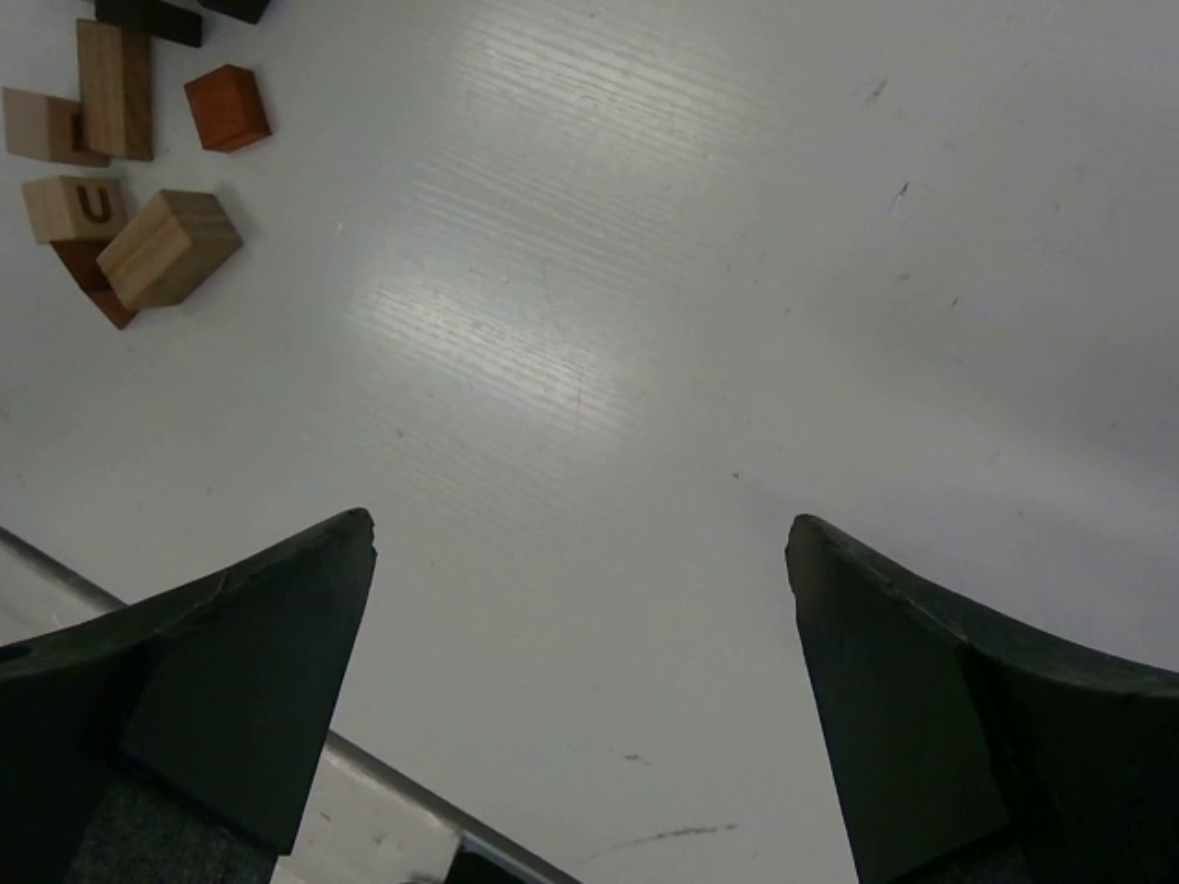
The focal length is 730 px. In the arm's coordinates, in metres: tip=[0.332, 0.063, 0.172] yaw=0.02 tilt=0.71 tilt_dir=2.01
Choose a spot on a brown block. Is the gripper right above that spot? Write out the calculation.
Brown block: pixel (181, 238)
Going straight down, the gripper lands at: (725, 395)
Offset right in the image: about -0.248 m
Offset up in the image: about 0.064 m
Image right, in the arm's axes = (cos(yaw), sin(yaw)) = (cos(0.02), sin(0.02)) = (1.000, 0.020)
Image up, in the arm's axes = (-sin(yaw), cos(yaw)) = (-0.020, 1.000)
Move = offset right * image right + offset up * image up = -0.248 * (1.000, 0.020) + 0.064 * (-0.020, 1.000) = (-0.249, 0.059) m
Goal = tip + move = (0.332, 0.063) + (-0.249, 0.059) = (0.083, 0.122) m
Length of the move = sqrt((-0.249)^2 + 0.059^2) = 0.256 m
Lined up (within 0.02 m)? 0.256 >= 0.02, so no
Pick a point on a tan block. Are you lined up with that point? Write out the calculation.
Tan block: pixel (70, 210)
Going straight down, the gripper lands at: (725, 395)
Offset right in the image: about -0.319 m
Offset up in the image: about 0.078 m
Image right, in the arm's axes = (cos(yaw), sin(yaw)) = (cos(0.02), sin(0.02)) = (1.000, 0.020)
Image up, in the arm's axes = (-sin(yaw), cos(yaw)) = (-0.020, 1.000)
Move = offset right * image right + offset up * image up = -0.319 * (1.000, 0.020) + 0.078 * (-0.020, 1.000) = (-0.321, 0.072) m
Goal = tip + move = (0.332, 0.063) + (-0.321, 0.072) = (0.011, 0.135) m
Length of the move = sqrt((-0.321)^2 + 0.072^2) = 0.329 m
Lined up (within 0.02 m)? 0.329 >= 0.02, so no
